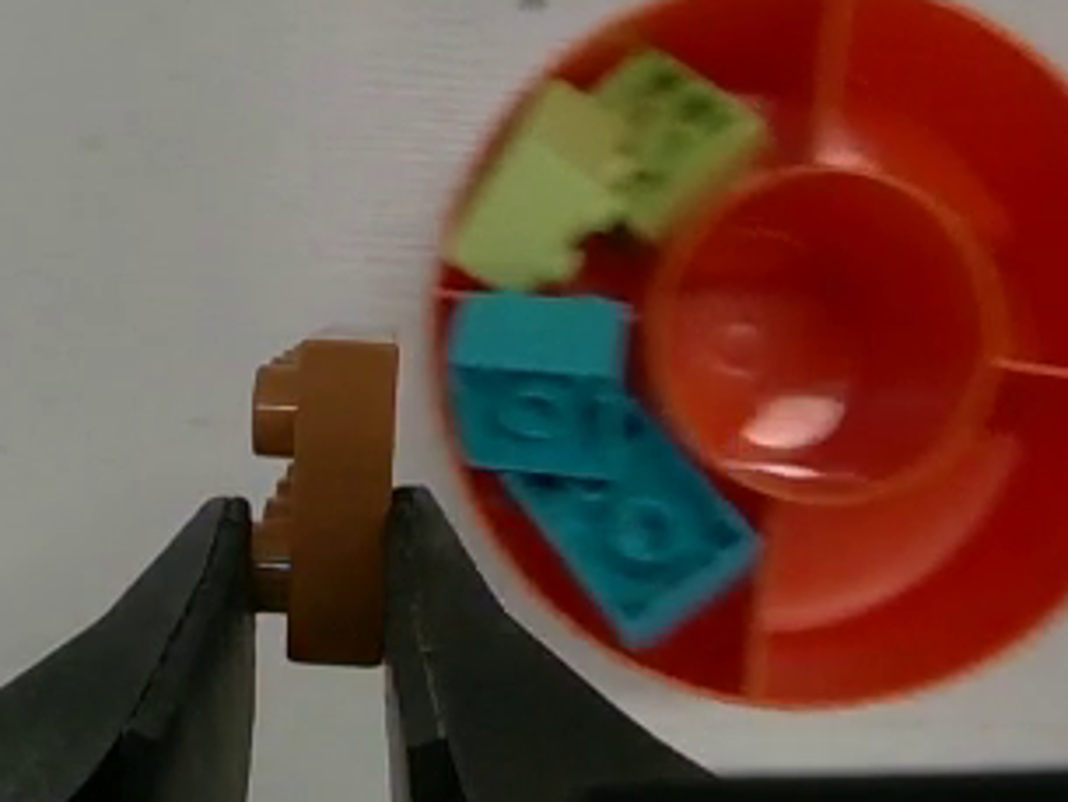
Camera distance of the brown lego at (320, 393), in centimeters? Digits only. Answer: 13.8
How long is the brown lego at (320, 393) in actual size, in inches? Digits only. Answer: 1.3
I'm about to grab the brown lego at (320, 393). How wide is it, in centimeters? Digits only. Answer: 1.2
